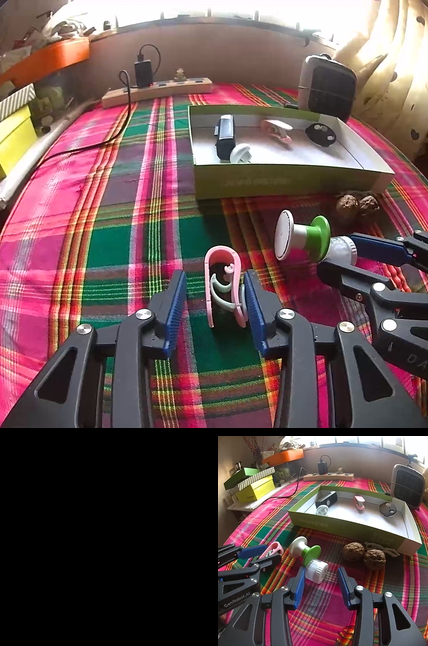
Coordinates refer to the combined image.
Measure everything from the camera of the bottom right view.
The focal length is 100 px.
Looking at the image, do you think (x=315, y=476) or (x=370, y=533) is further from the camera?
(x=315, y=476)

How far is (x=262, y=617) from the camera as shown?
4.8 cm

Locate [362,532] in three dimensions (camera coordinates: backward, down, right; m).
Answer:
(-0.137, -0.012, 0.058)

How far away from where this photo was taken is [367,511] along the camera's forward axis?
0.674 ft

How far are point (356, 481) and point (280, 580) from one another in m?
0.472

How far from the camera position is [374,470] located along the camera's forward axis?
0.404 meters

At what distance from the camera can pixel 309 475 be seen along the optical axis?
0.443m

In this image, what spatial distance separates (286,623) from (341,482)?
17.82 inches

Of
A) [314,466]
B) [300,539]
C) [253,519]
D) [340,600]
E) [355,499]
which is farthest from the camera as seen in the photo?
[314,466]

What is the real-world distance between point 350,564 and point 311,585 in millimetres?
60

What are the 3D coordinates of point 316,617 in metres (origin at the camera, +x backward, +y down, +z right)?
(-0.090, 0.089, -0.007)

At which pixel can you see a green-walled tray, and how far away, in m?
(354, 530), 0.142 m

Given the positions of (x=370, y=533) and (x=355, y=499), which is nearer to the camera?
(x=370, y=533)

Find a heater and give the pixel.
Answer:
(407, 486)

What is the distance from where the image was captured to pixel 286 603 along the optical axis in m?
0.061

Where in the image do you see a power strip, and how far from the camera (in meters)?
[328,477], 0.404 meters

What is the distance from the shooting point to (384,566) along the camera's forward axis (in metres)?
0.122

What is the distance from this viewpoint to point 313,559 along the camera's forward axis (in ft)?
0.397

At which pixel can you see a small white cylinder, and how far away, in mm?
(317,571), 106 mm

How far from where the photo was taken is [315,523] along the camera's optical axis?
16.8 centimetres

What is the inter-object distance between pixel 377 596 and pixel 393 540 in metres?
0.092
